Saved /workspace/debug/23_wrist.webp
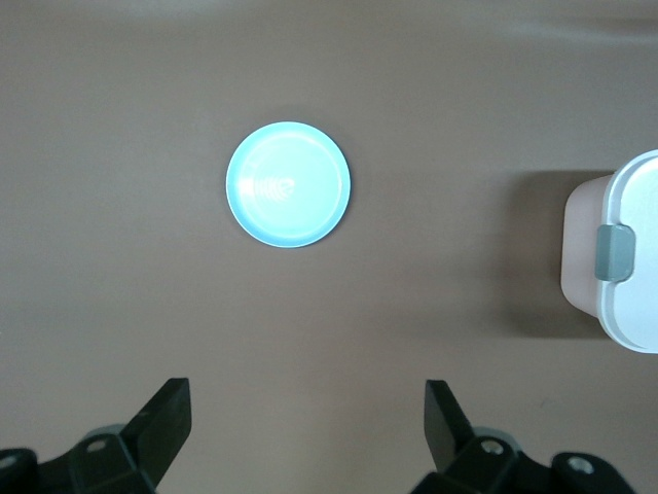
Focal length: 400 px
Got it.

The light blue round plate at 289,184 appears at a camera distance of 609 mm.
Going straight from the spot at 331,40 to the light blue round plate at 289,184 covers 225 mm.
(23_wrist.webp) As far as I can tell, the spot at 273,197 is 611 mm from the camera.
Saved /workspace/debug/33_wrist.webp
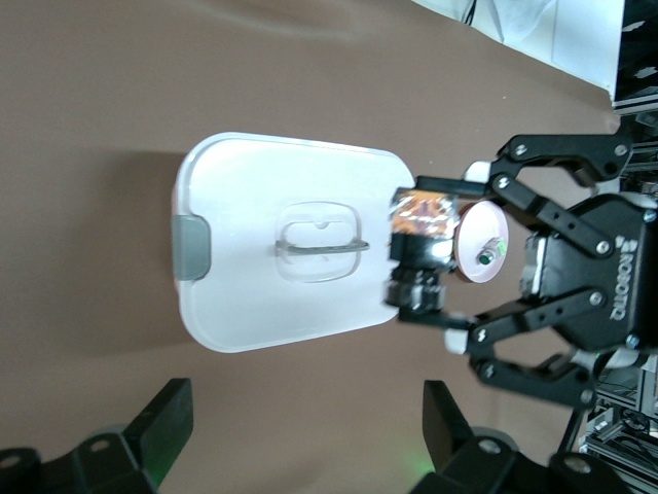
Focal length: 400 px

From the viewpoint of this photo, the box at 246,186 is 432 mm away.
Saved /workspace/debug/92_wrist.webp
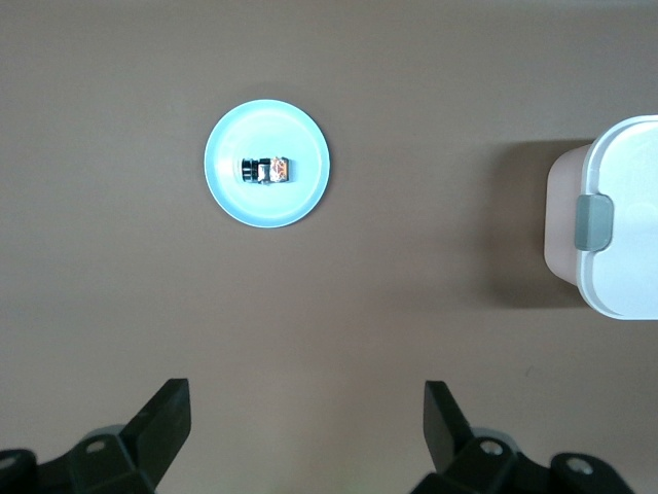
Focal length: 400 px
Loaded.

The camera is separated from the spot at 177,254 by 624 mm.
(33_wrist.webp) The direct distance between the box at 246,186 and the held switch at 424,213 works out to 249 mm.
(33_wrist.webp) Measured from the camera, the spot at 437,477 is 87 mm away.
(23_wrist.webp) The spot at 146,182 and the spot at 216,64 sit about 211 mm from each other.
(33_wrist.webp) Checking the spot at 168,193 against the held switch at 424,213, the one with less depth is the held switch at 424,213.
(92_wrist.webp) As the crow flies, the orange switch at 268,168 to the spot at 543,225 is 430 mm.
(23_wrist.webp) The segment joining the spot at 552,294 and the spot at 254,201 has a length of 484 mm.
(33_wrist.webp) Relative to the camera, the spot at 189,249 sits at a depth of 402 mm.
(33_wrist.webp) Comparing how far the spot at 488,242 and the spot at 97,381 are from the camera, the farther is the spot at 488,242.
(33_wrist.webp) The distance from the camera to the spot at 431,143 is 807 mm.
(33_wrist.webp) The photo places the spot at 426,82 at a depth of 783 mm.
